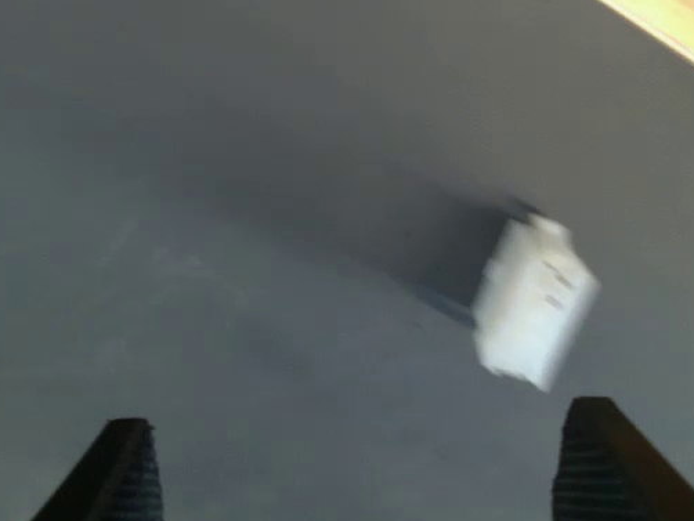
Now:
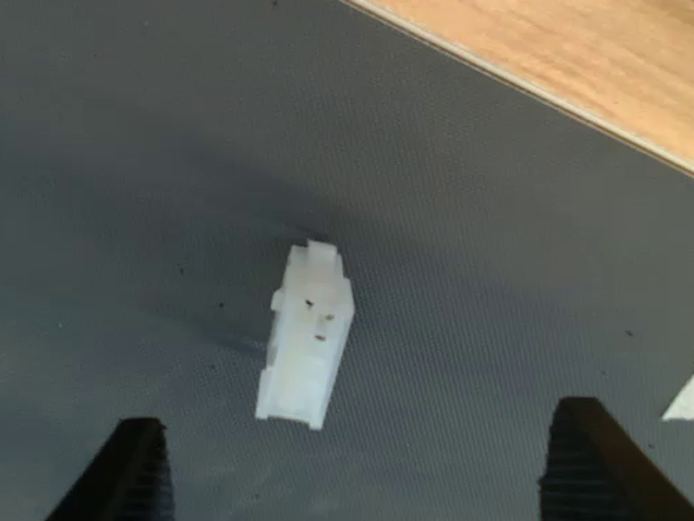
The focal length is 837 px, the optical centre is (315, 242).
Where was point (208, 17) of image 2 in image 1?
[479, 8]
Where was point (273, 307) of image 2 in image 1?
[483, 273]
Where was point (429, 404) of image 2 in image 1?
[609, 382]
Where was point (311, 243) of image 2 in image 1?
[536, 218]
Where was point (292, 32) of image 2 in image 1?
[551, 29]
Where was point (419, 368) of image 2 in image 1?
[607, 347]
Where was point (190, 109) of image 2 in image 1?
[446, 89]
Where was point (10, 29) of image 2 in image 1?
[304, 4]
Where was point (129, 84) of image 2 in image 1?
[397, 62]
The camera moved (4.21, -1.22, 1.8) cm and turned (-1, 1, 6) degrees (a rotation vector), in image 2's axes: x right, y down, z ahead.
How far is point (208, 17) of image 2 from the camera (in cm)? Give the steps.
In image 1: (479, 8)
Lens distortion: small
Without the rotation = (479, 8) rotated by (1, -1, -6) degrees = (439, -22)
Disparity in x = 439 - 208 = 231 px
Pixels from centre = 439 - 315 = 124 px
Depth = (focal length × move right - pixels from centre × move ahead) / disparity = (837 × 4.21 - 124 × 1.8) / 231 = (3523.77 - 223.2) / 231 = 3300.57 / 231 = 14.3 cm
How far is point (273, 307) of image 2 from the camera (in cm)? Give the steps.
In image 1: (483, 273)
Lens distortion: small
Without the rotation = (483, 273) rotated by (1, -1, -6) degrees = (469, 241)
Disparity in x = 469 - 273 = 196 px
Pixels from centre = 469 - 315 = 154 px
Depth = (focal length × move right - pixels from centre × move ahead) / disparity = (837 × 4.21 - 154 × 1.8) / 196 = (3523.77 - 277.2) / 196 = 3246.57 / 196 = 16.6 cm
